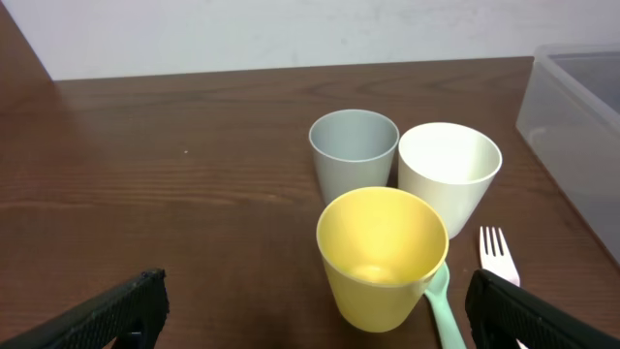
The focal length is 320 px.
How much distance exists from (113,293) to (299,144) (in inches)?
13.11

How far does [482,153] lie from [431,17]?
1.214 feet

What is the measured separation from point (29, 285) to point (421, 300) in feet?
1.078

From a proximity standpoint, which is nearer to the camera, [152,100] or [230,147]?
[230,147]

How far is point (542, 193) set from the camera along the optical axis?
314 mm

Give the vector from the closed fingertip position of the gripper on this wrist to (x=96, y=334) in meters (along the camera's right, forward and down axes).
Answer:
(-0.047, -0.026, 0.002)

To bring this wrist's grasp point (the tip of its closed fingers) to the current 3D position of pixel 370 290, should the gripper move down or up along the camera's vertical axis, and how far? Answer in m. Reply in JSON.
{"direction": "down", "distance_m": 0.028}

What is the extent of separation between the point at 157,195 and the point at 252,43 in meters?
0.341

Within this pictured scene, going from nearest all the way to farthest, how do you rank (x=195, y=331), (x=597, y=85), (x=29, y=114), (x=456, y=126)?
(x=195, y=331) < (x=456, y=126) < (x=597, y=85) < (x=29, y=114)

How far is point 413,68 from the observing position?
0.553 metres

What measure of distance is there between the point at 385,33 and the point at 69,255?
0.538m

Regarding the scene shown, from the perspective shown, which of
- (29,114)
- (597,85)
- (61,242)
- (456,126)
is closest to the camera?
(456,126)

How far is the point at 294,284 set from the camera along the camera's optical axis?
0.840 ft

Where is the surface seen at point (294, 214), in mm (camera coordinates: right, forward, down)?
(-17, 313, 39)

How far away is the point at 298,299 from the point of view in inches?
9.70

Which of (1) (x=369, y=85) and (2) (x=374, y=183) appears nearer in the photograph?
(2) (x=374, y=183)

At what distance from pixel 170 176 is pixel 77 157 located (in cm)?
15.0

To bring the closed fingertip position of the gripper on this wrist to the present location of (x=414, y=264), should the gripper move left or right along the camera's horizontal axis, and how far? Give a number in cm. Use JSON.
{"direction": "right", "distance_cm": 7.4}

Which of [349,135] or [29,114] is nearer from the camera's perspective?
[349,135]

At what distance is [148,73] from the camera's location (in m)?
0.600

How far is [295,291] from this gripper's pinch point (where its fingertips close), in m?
0.168

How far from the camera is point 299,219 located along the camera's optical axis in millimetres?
308

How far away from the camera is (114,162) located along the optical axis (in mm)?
397

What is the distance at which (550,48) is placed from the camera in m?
0.343

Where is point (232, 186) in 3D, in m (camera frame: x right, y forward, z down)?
(-0.089, 0.349, 0.013)

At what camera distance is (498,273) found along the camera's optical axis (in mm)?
248

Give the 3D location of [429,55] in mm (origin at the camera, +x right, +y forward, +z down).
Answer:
(212, 564, -215)
